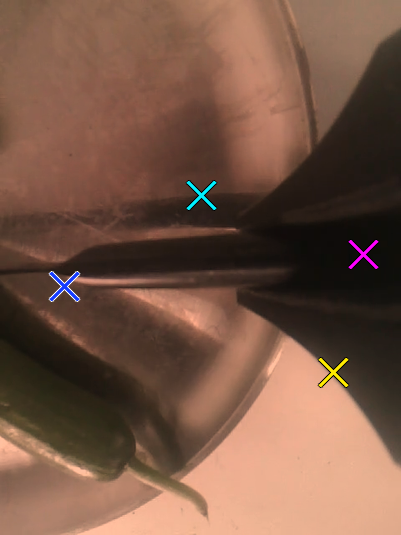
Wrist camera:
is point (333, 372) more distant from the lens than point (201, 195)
No.
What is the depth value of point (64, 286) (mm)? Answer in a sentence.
The depth is 146mm.
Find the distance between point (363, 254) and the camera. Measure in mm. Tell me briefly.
97mm, roughly.
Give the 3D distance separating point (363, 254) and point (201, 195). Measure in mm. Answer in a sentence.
It's about 57mm.
